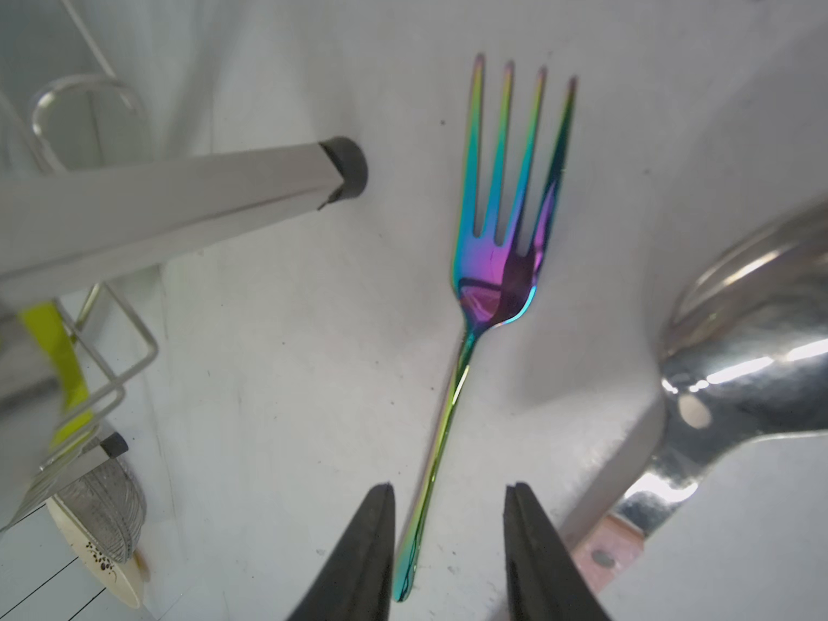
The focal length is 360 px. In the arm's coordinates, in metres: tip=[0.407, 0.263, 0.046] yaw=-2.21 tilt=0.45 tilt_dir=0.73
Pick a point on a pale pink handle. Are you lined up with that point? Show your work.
Pale pink handle: pixel (614, 545)
Where the gripper would land: (496, 428)
Error right in the picture ~ 0.039 m
Error up in the picture ~ -0.028 m
Picture right, in the arm's axes = (cos(yaw), sin(yaw)) = (cos(-2.21), sin(-2.21)) = (-0.597, -0.803)
Picture up, in the arm's axes = (-sin(yaw), cos(yaw)) = (0.803, -0.597)
Move = error right * picture right + error up * picture up = 0.039 * (-0.597, -0.803) + (-0.028) * (0.803, -0.597) = (-0.046, -0.015) m
New position = tip + move = (0.407, 0.263) + (-0.046, -0.015) = (0.361, 0.248) m
Length of the move = sqrt((-0.046)**2 + (-0.015)**2) = 0.048 m
Lined up (within 0.02 m)? 0.048 >= 0.02, so no
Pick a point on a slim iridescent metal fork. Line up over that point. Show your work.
Slim iridescent metal fork: pixel (494, 264)
Where the gripper would land: (496, 428)
Error right in the picture ~ -0.003 m
Error up in the picture ~ 0.053 m
Picture right, in the arm's axes = (cos(yaw), sin(yaw)) = (cos(-2.21), sin(-2.21)) = (-0.597, -0.803)
Picture up, in the arm's axes = (-sin(yaw), cos(yaw)) = (0.803, -0.597)
Move = error right * picture right + error up * picture up = -0.003 * (-0.597, -0.803) + 0.053 * (0.803, -0.597) = (0.044, -0.029) m
New position = tip + move = (0.407, 0.263) + (0.044, -0.029) = (0.451, 0.234) m
Length of the move = sqrt(0.044**2 + (-0.029)**2) = 0.053 m
Lined up before moving (within 0.02 m)? 0.053 >= 0.02, so no
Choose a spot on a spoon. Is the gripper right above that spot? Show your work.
Spoon: pixel (823, 332)
Where the gripper would land: (496, 428)
Error right in the picture ~ 0.067 m
Error up in the picture ~ 0.050 m
Picture right, in the arm's axes = (cos(yaw), sin(yaw)) = (cos(-2.21), sin(-2.21)) = (-0.597, -0.803)
Picture up, in the arm's axes = (-sin(yaw), cos(yaw)) = (0.803, -0.597)
Move = error right * picture right + error up * picture up = 0.067 * (-0.597, -0.803) + 0.050 * (0.803, -0.597) = (0.000, -0.084) m
New position = tip + move = (0.407, 0.263) + (0.000, -0.084) = (0.407, 0.179) m
Length of the move = sqrt(0.000**2 + (-0.084)**2) = 0.084 m
Lined up (within 0.02 m)? 0.084 >= 0.02, so no
